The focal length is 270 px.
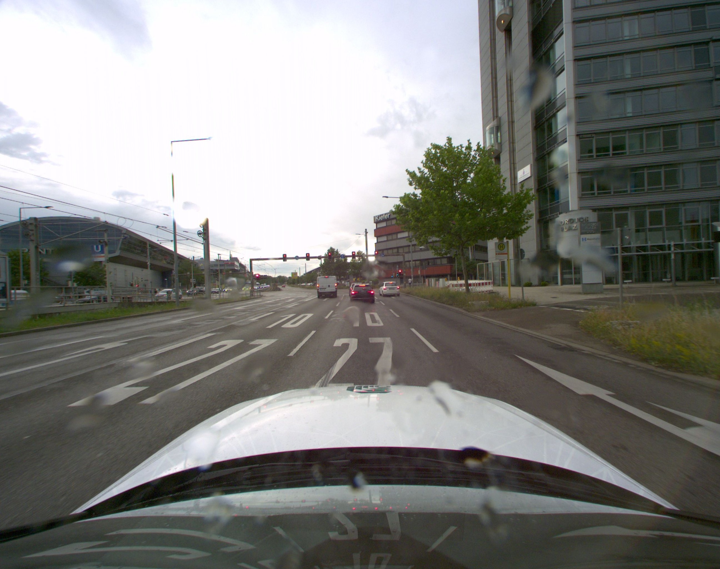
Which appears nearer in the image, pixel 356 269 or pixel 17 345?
pixel 17 345

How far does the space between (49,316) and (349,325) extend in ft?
44.8

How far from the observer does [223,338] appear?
7677mm

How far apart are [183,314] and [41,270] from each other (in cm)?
1883

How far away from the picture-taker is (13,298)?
10.9m

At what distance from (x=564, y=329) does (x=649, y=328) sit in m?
1.88

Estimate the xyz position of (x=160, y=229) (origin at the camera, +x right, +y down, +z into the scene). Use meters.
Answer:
(-17.79, -4.58, 23.44)

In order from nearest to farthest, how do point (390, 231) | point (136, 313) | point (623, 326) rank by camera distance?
point (623, 326) < point (136, 313) < point (390, 231)

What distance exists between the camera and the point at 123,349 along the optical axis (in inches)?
253

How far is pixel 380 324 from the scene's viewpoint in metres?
9.48

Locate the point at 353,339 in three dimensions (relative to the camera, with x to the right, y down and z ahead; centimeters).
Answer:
(-30, 149, 722)

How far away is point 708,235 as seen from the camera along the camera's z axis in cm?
2385

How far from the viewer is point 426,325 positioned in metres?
9.34

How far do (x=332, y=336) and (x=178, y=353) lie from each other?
3631 mm

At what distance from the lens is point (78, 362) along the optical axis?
5.49m

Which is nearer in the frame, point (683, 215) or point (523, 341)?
point (523, 341)

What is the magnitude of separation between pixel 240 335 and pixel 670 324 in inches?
402

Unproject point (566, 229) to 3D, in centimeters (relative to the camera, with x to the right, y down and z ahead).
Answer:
(1853, -482, 2474)

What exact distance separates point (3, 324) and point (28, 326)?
1.23 metres

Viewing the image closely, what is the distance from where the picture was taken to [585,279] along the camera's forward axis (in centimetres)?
1686

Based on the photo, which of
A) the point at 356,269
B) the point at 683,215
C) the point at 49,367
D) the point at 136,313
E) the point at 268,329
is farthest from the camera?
the point at 356,269

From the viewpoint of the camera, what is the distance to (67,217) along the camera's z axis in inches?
2313

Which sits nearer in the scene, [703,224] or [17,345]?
[17,345]
